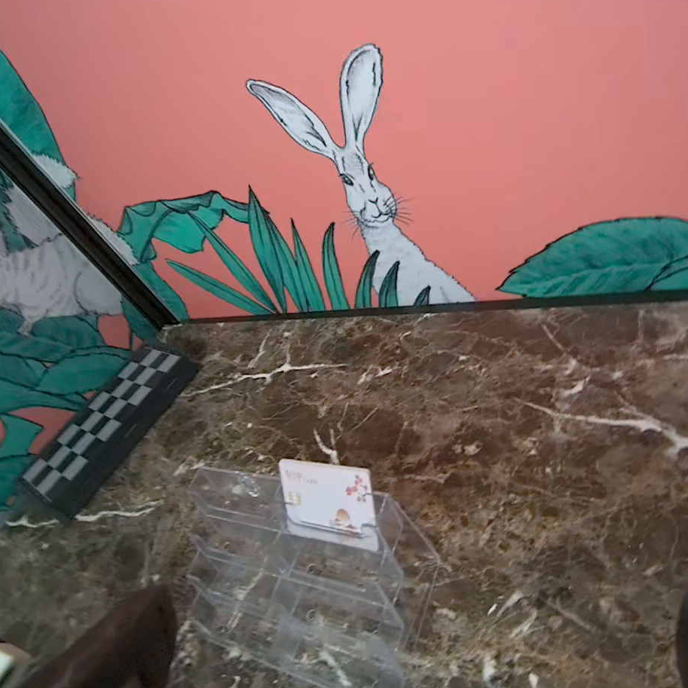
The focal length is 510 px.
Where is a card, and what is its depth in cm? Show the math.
Position in the image: (328, 492)
Edge pixels: (323, 529), (331, 464)
Size in pixels = sqrt((331 - 323)**2 + (529 - 464)**2) = 65 px
Physical size ~ 4.9 cm
Depth = focal length * physical size / size in pixels = 510 * 4.9 / 65 = 38.4 cm
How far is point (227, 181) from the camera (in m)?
0.654
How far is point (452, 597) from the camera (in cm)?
38.3
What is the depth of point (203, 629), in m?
0.452
